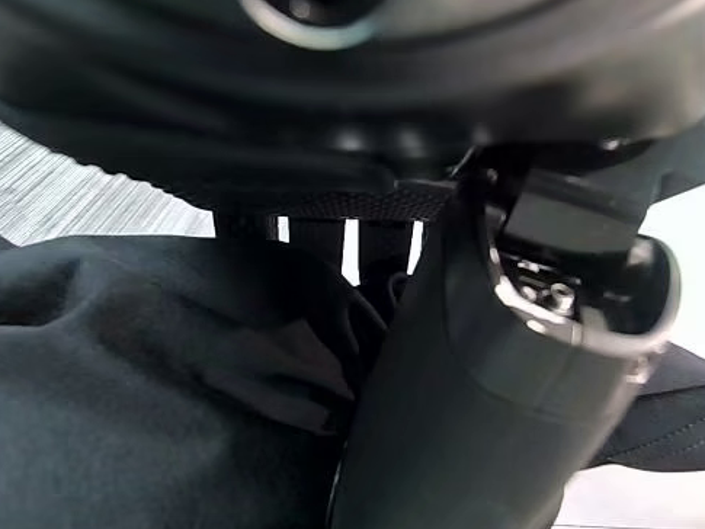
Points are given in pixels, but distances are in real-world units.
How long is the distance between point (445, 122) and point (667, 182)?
34mm

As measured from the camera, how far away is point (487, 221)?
6.1 centimetres

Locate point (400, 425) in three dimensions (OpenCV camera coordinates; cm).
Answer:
(0.8, 2.6, 6.9)

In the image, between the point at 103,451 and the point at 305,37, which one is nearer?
the point at 305,37

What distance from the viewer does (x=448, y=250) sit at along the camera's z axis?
0.062 meters

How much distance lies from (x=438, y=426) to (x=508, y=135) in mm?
42

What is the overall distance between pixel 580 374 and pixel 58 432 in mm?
89

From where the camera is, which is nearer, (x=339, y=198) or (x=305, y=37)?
(x=305, y=37)

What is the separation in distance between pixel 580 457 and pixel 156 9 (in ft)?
0.254

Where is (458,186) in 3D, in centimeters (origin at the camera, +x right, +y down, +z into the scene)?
(1.6, -1.2, 6.8)

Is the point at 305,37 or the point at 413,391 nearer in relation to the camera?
the point at 305,37

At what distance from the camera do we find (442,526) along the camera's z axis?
0.070 meters

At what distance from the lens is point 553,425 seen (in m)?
0.060

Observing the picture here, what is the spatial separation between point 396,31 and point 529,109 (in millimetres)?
18

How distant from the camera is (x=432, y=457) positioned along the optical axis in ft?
0.218

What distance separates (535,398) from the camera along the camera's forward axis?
58mm

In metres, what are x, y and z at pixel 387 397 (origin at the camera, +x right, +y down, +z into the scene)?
(0.006, 0.022, 0.071)

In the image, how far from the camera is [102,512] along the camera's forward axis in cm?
7.6

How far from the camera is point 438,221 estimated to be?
0.069m

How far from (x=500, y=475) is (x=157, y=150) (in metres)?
0.069

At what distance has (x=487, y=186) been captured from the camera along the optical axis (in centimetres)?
6.5
